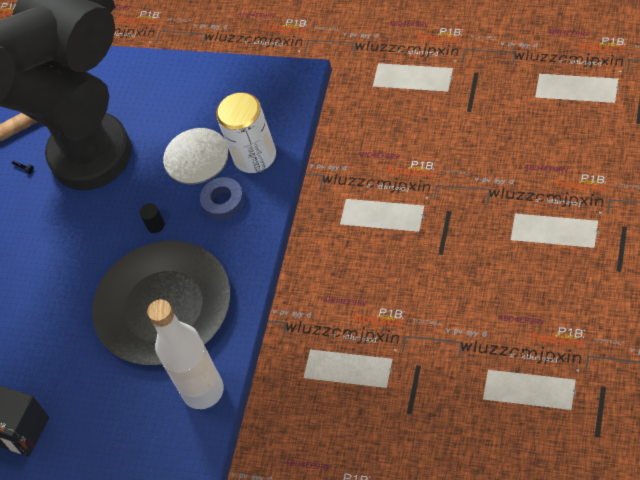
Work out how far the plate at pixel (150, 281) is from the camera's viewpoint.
2.22 meters
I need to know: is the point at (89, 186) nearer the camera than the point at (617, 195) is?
yes
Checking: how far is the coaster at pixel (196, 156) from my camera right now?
2.33 meters
